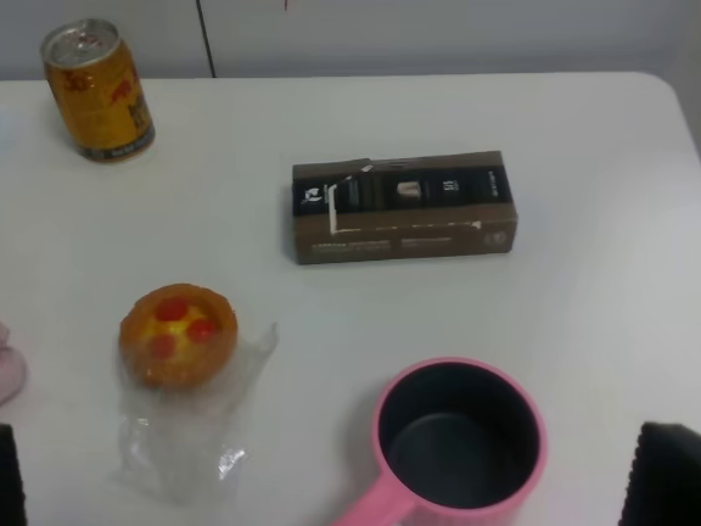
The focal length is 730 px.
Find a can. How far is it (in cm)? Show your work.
Position in the image: (97, 89)
Edges: (56, 104), (139, 76)
Apparent size = sqrt((139 - 56)^2 + (104 - 76)^2) = 88 px
Actual size: about 6.2 cm
Distance = focal length * actual size / apparent size = 730 * 6.2 / 88 = 51.4 cm
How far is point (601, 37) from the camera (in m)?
0.597
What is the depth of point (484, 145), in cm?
54.1
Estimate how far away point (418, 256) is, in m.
0.475
